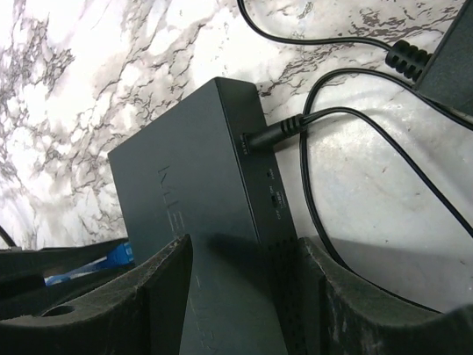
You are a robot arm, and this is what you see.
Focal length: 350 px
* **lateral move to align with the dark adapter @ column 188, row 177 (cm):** left 2.5
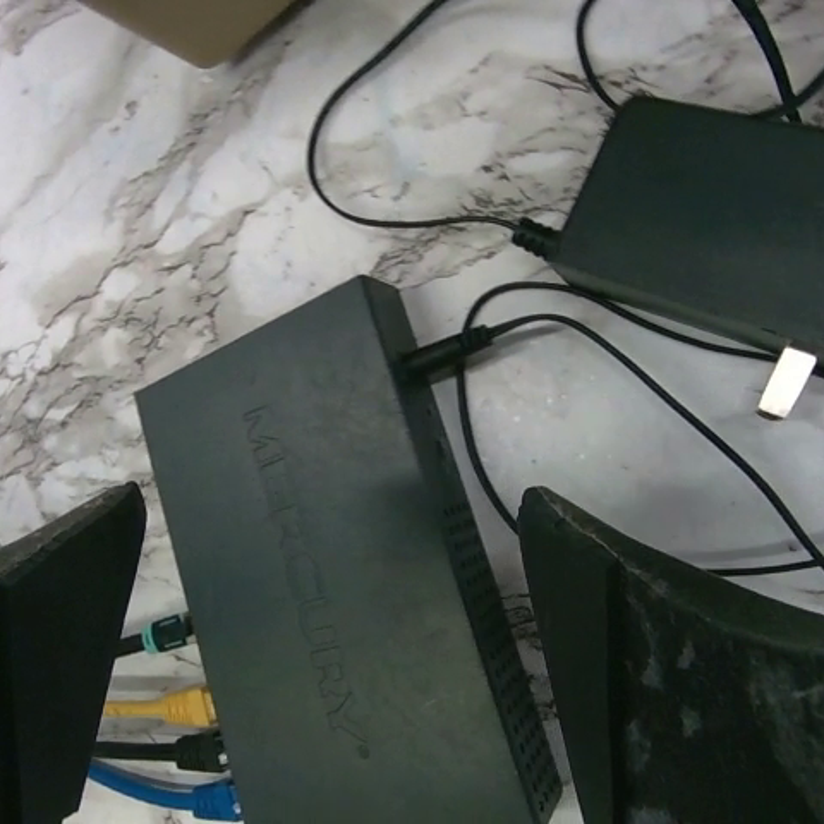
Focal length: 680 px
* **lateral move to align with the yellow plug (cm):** left 5.4
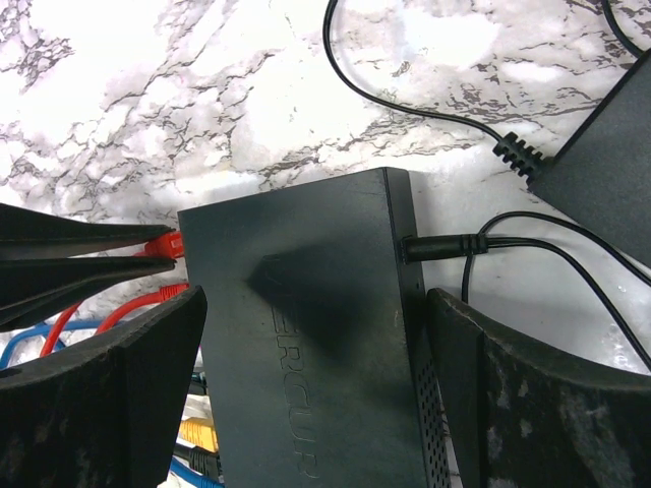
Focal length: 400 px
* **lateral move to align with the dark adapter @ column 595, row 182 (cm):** right 7.1
